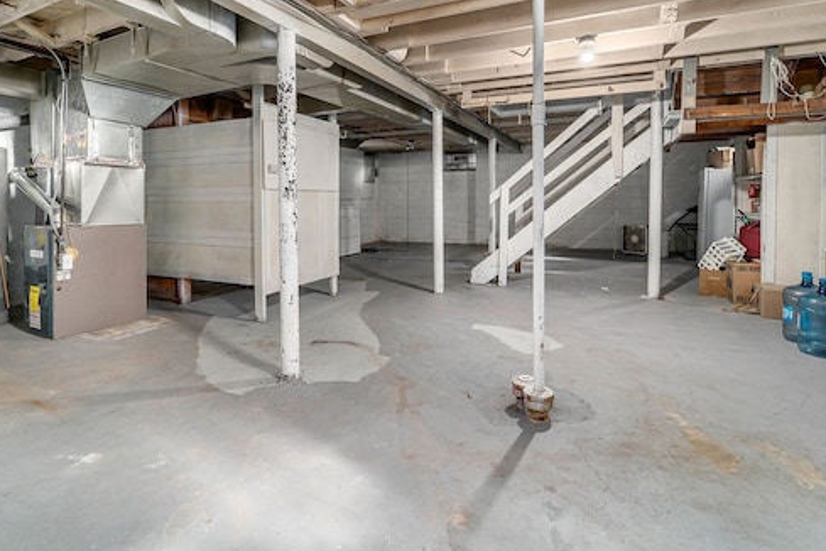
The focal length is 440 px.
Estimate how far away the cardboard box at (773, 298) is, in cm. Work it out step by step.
Edges: (771, 283), (771, 319)
Real size ≈ 31.8 cm
Apparent size = 319 − 283 = 36 px
Distance = focal length × real size / apparent size = 440 × 31.8 / 36 = 388.7 cm
